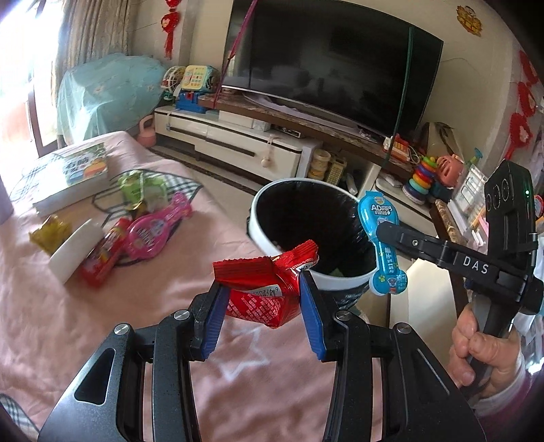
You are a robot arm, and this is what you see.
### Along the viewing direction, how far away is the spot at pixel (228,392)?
It's roughly 13.0 centimeters from the lens.

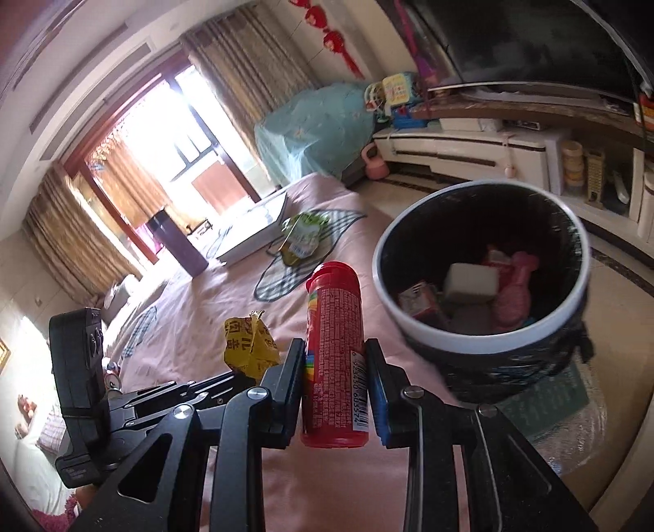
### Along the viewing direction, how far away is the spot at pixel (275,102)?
It's roughly 198.9 centimeters from the lens.

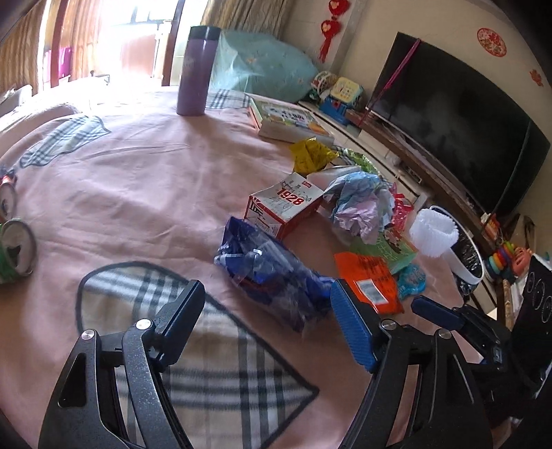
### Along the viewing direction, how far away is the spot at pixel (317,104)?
It's roughly 150.0 centimeters from the lens.

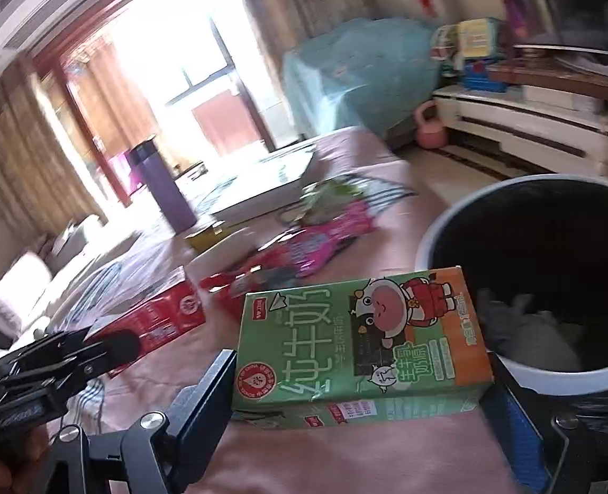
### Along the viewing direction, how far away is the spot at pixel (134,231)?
It's roughly 155.8 centimeters from the lens.

